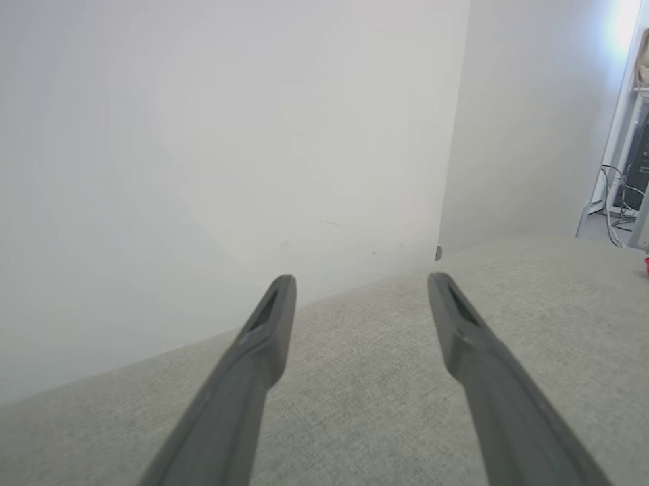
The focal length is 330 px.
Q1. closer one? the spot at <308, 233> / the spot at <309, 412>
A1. the spot at <309, 412>

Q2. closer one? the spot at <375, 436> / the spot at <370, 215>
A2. the spot at <375, 436>

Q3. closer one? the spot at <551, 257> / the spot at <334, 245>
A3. the spot at <551, 257>

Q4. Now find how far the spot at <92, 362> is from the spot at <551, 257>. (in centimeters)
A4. 53.4 cm

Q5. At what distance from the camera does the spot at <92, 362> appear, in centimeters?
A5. 38.1 cm

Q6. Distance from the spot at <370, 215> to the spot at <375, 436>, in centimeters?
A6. 40.8 cm

